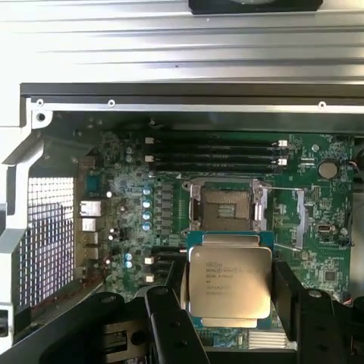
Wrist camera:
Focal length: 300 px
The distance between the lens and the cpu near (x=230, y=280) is 14.0 centimeters.
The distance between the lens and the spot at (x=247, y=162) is 33.9 centimeters.
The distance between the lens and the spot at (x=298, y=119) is 22.9 centimeters.
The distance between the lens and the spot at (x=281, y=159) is 32.1 centimeters.
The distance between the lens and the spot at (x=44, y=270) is 26.3 centimeters.
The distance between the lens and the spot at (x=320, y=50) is 34.6 centimeters.
